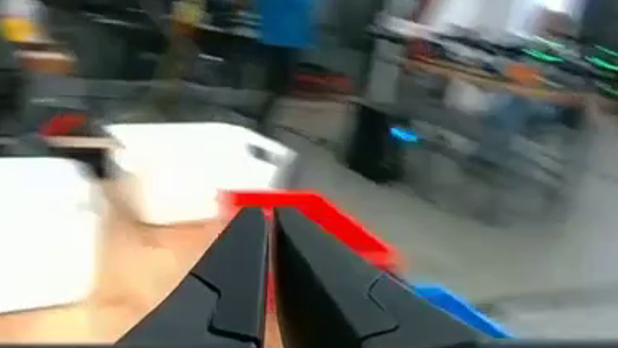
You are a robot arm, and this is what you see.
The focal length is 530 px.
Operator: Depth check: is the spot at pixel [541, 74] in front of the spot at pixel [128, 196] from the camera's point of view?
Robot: no
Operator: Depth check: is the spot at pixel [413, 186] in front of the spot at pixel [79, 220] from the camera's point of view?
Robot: no
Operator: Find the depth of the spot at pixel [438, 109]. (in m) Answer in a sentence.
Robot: That's 3.72 m.
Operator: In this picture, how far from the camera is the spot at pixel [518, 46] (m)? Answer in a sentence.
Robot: The camera is 3.57 m from the spot at pixel [518, 46].
